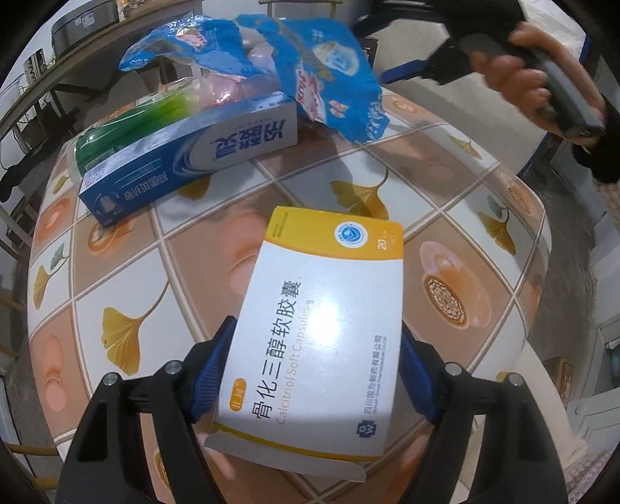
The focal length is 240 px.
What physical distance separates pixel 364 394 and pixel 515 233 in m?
0.227

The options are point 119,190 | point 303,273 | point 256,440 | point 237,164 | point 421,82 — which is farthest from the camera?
point 421,82

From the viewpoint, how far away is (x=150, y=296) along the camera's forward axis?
132 mm

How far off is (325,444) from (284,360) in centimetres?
3.9

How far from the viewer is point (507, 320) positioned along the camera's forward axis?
0.135 meters

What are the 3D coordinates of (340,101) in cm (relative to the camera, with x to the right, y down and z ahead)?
(1.8, -9.4, 11.8)

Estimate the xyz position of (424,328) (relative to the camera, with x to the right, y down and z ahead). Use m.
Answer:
(0.071, 0.042, 0.132)

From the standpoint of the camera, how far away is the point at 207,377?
0.075 meters

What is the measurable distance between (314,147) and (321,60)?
122mm

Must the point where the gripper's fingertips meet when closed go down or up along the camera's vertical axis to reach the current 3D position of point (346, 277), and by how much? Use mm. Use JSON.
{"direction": "up", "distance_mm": 27}

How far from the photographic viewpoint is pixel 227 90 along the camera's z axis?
177 mm

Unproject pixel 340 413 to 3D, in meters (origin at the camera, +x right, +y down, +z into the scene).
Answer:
(0.011, 0.059, 0.078)

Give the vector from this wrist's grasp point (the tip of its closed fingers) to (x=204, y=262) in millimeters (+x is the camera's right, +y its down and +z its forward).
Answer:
(-69, -34, 16)

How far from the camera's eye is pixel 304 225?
4.97 inches

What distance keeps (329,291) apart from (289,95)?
0.172 m

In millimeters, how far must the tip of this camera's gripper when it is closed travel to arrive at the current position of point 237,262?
60

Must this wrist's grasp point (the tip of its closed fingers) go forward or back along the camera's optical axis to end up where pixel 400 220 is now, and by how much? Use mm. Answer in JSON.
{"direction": "forward", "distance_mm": 43}

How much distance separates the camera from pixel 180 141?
149 mm

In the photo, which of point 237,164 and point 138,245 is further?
point 237,164

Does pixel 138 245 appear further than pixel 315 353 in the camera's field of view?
Yes

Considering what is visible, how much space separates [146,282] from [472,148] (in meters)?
0.389

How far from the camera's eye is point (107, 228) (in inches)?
6.16

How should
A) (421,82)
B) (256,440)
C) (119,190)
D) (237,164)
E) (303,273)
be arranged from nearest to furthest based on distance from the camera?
(256,440), (303,273), (119,190), (237,164), (421,82)

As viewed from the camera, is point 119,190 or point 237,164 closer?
point 119,190

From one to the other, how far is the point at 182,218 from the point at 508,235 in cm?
29.4

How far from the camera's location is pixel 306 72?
0.118 m

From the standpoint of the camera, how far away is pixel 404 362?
9.0 cm
